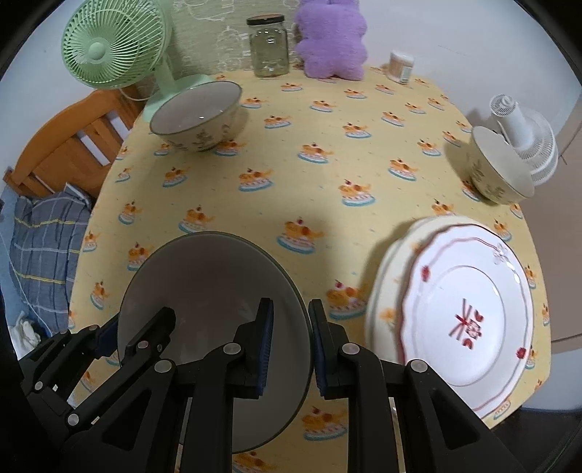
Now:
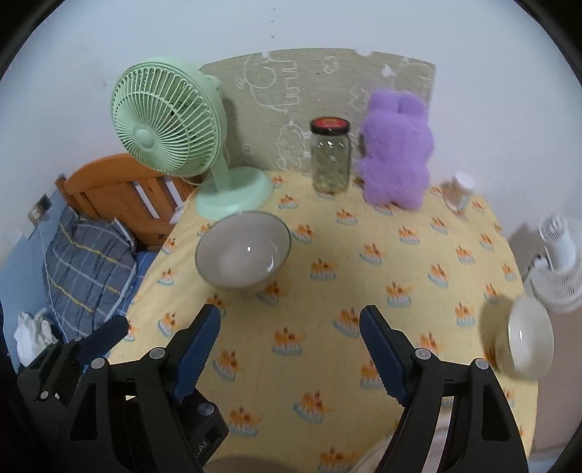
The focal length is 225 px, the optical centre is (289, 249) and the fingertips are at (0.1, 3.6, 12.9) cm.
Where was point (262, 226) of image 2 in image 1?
[212, 92]
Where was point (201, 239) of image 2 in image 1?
[155, 113]
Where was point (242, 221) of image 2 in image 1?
[194, 92]
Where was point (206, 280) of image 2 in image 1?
[162, 144]
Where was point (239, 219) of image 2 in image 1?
[190, 92]
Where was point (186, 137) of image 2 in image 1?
[136, 38]
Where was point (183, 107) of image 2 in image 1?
[135, 11]
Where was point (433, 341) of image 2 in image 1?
[405, 164]
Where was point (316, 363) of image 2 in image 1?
[289, 190]
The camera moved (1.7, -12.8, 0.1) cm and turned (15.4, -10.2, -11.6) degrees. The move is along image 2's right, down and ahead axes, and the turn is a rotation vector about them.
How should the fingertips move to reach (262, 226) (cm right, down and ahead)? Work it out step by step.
In image 1: (212, 92)
Lens distortion: too large to triangulate
Estimated depth ~ 31.3 cm
Right of the camera = (x - centre x) * depth / focal length = (262 - 289) * 31.3 / 225 = -3.8 cm
Down from the camera = (y - centre y) * depth / focal length = (226 - 249) * 31.3 / 225 = -3.2 cm
Offset = (right, down, depth) - fingertips = (-3.8, -3.2, 31.3) - (0.1, 3.6, 12.9) = (-3.9, -6.8, 18.4) cm
Between the fingers? no
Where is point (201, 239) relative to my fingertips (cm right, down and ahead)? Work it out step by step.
In image 1: (155, 113)
Lens distortion: too large to triangulate
Estimated depth ~ 29.0 cm
Right of the camera ~ -12.0 cm
Down from the camera ~ -1.3 cm
Offset = (right, down, depth) - fingertips = (-12.0, -1.3, 29.0) - (0.1, 3.6, 12.9) = (-12.1, -4.9, 16.1) cm
Between the fingers? no
